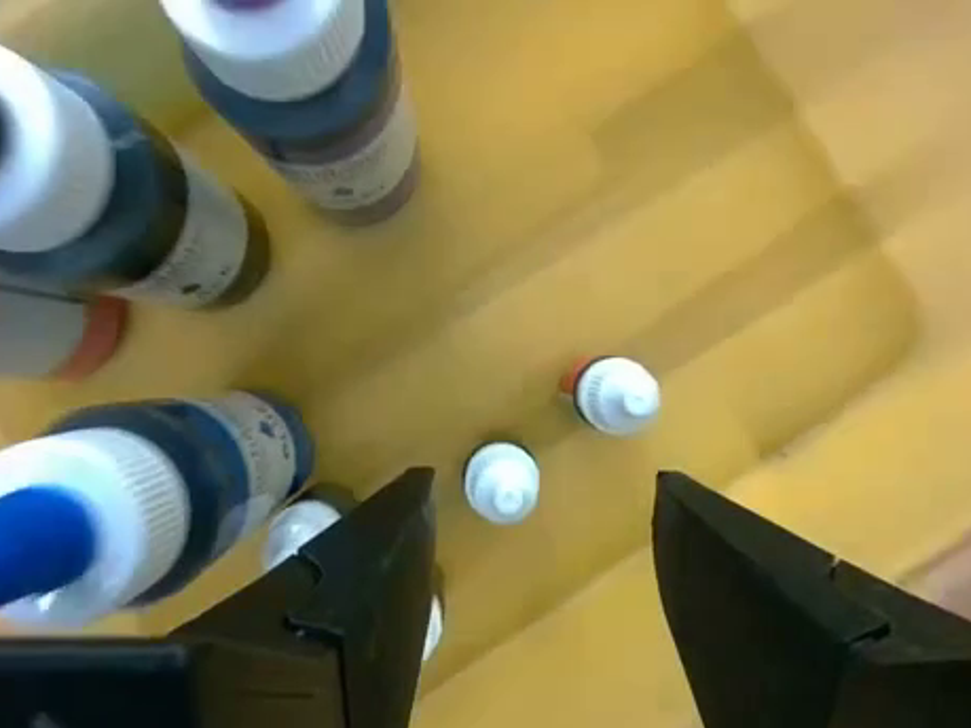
In the left-right direction, how far is the purple-tipped bottle @ (288, 75) from the fingers in centimeters? 4.0 cm left.
distance left right from fingers to the blue-tipped bottle @ (87, 508) in centimeters? 6.5 cm left.
Do the fingers need to come up or go down in the wrist cam's view to aim at the purple-tipped bottle @ (288, 75)? Up.
depth from camera for the blue-tipped bottle @ (87, 508)
Report lengths in centimeters. About 9.2 cm.
Checking: how far is the purple-tipped bottle @ (288, 75) from my camera right now in centimeters? About 10.0 cm.
